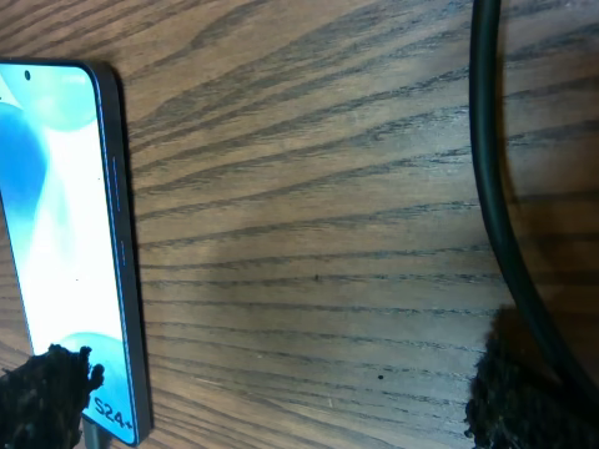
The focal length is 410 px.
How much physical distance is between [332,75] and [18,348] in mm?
230

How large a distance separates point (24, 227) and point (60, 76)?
0.073 m

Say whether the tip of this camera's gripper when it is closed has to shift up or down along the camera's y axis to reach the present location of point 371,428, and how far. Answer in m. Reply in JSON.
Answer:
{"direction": "down", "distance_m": 0.026}

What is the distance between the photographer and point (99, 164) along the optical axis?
0.130m

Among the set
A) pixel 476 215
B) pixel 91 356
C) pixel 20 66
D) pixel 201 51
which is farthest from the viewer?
pixel 91 356

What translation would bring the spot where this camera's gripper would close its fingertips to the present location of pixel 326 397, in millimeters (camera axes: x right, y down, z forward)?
(12, 19, 31)

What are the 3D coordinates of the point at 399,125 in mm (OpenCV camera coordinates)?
(23, -23, 93)

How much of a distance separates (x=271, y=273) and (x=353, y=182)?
0.039 m

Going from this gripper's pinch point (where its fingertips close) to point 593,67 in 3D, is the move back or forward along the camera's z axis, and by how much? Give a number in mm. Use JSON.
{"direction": "back", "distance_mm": 21}

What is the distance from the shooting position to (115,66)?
127 mm

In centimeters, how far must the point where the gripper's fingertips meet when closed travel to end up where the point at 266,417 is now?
5.7

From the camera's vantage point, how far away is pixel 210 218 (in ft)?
0.416

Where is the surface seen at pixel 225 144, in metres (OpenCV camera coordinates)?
(-0.021, -0.023, 0.116)

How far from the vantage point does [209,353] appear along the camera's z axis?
145 millimetres

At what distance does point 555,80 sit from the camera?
77 millimetres

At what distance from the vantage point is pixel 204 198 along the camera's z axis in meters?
0.125

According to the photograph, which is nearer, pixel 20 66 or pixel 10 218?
pixel 20 66

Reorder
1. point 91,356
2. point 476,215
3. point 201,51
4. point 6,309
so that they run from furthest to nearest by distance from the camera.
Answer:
1. point 6,309
2. point 91,356
3. point 201,51
4. point 476,215

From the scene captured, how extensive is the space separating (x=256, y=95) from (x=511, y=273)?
0.243ft

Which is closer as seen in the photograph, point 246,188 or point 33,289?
point 246,188

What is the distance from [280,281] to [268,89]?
55 mm

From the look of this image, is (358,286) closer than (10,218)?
Yes

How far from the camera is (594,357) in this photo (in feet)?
0.289

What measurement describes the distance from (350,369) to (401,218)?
49 millimetres

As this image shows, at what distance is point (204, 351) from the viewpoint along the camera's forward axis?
0.146 meters

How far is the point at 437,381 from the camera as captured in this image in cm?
10.6

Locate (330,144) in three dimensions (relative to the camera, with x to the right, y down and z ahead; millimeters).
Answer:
(8, -20, 101)
